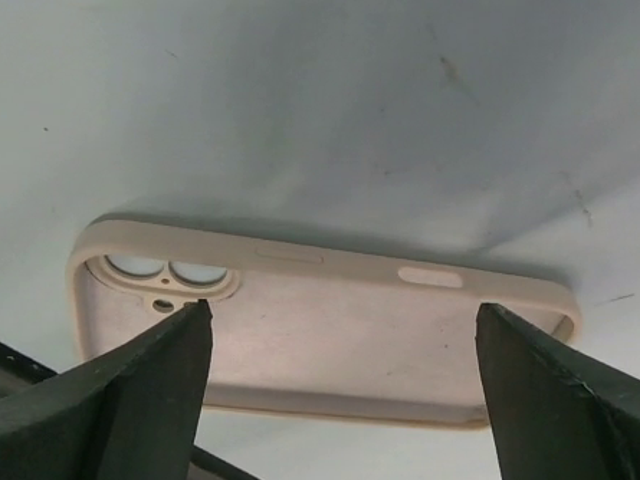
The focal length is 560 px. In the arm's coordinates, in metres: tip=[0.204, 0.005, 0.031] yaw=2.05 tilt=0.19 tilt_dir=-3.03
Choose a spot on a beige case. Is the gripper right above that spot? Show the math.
Beige case: pixel (327, 334)
Where the gripper would land: (340, 280)
Error right in the image ≈ -0.004 m
Error up in the image ≈ -0.024 m
Image right, in the arm's axes = (cos(yaw), sin(yaw)) = (cos(2.05), sin(2.05)) = (-0.461, 0.887)
Image up, in the arm's axes = (-sin(yaw), cos(yaw)) = (-0.887, -0.461)
Move = error right × image right + error up × image up = -0.004 × (-0.461, 0.887) + (-0.024) × (-0.887, -0.461) = (0.023, 0.008) m
Goal = tip + move = (0.204, 0.005) + (0.023, 0.008) = (0.227, 0.013) m
Distance to move = √(0.023² + 0.008²) = 0.024 m
Lined up (within 0.02 m)? 0.024 ≥ 0.02, so no
